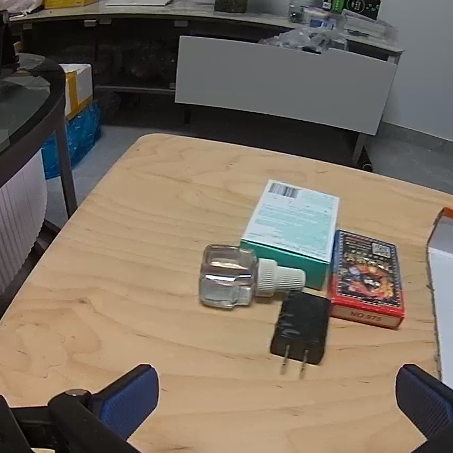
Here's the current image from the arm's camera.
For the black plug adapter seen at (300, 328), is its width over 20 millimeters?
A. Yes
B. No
A
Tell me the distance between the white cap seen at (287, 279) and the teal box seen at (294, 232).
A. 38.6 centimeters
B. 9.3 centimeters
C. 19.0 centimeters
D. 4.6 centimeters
D
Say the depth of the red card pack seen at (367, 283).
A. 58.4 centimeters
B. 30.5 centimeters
B
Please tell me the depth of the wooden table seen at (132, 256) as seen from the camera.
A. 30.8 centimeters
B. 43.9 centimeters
A
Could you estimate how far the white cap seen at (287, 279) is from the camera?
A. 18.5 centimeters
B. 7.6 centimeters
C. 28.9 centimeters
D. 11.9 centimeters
C
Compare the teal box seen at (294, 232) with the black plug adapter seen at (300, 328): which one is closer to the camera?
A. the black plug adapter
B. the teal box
A
